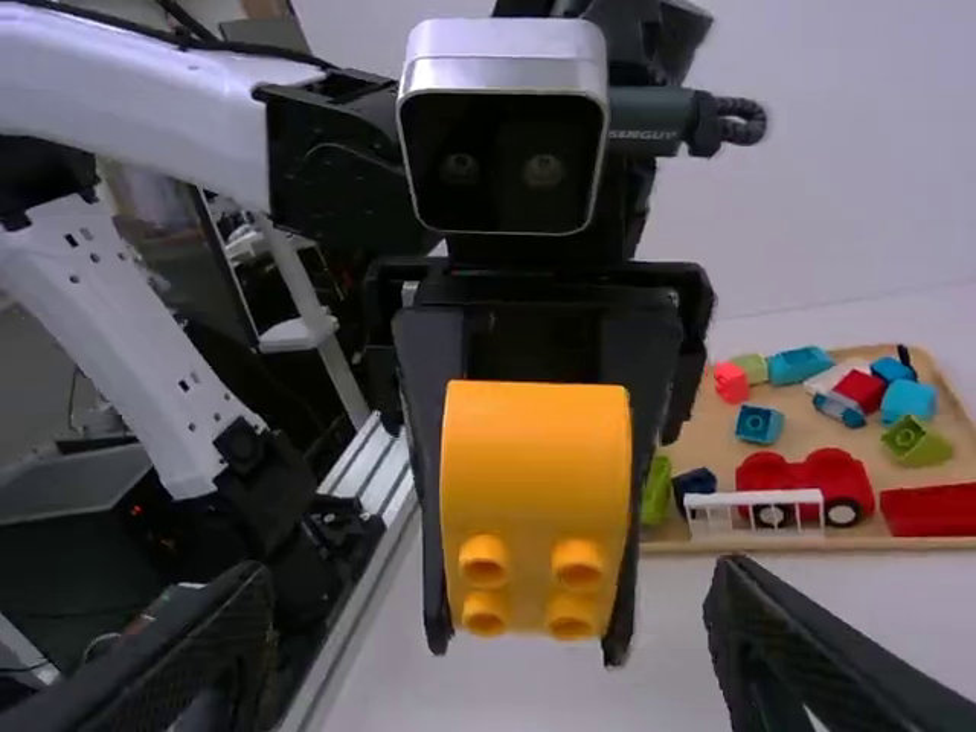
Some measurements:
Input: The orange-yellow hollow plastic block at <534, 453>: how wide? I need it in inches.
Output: 1.2
